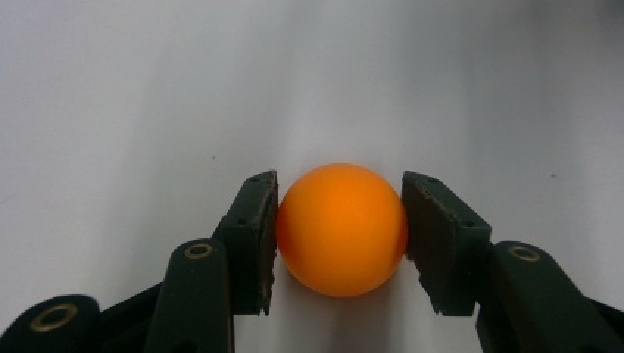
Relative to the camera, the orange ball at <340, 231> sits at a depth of 3 in.
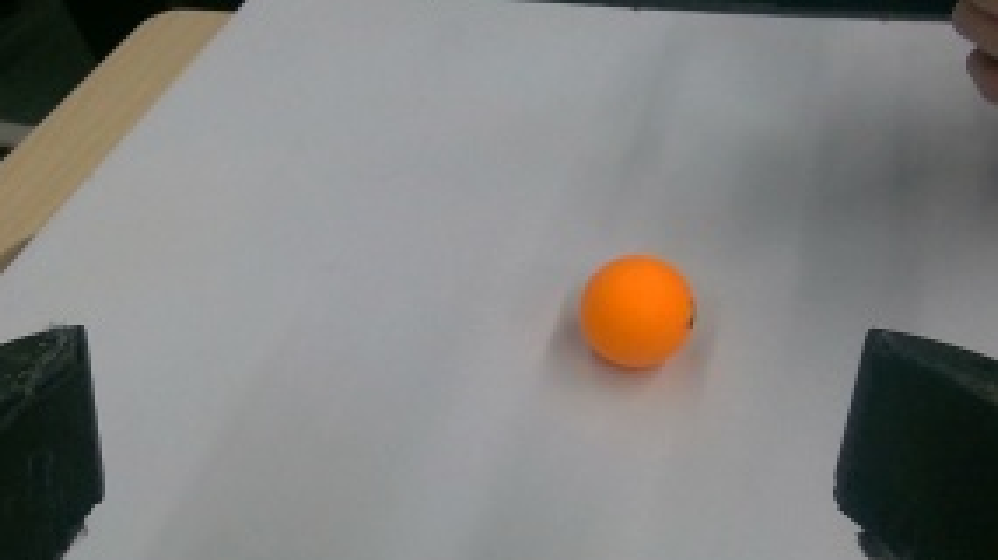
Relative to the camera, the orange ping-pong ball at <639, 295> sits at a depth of 10 in.
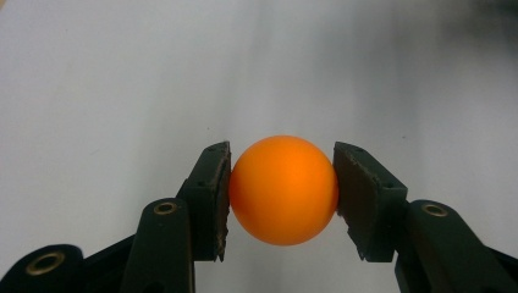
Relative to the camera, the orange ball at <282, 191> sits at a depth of 3 in.
